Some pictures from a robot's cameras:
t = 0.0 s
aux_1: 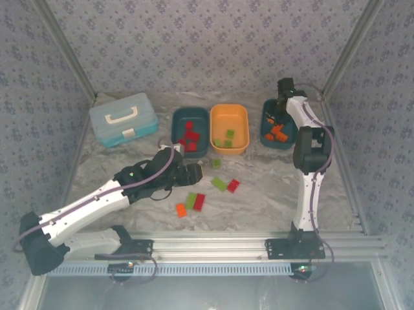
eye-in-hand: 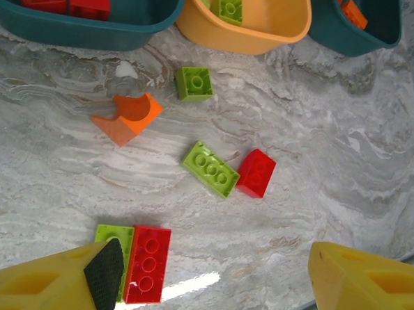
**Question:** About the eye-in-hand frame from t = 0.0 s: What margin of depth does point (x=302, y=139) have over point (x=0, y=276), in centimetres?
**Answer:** 31.2

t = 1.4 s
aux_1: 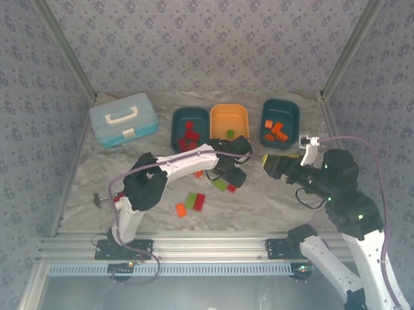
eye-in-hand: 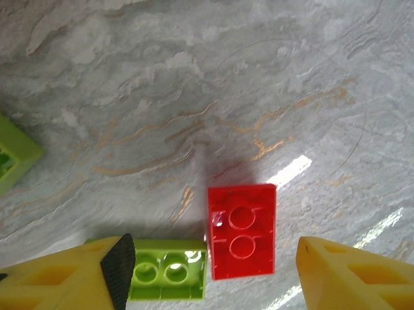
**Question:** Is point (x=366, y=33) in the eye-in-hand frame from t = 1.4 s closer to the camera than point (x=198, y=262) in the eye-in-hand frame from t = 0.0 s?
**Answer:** Yes

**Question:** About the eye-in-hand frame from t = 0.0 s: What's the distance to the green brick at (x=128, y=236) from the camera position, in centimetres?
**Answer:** 24.4

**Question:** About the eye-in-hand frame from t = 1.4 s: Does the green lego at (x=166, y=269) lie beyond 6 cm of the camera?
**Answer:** Yes

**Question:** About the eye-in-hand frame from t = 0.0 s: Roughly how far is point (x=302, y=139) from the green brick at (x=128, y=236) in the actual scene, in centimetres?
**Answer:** 26.1

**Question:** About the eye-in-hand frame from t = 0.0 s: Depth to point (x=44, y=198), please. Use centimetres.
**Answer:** 22.7

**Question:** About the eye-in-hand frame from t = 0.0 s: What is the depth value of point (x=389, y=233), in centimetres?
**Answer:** 45.1

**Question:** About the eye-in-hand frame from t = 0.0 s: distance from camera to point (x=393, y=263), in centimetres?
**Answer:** 7.1

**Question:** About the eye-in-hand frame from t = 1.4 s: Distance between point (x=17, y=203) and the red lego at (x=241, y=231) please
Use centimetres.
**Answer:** 11.5

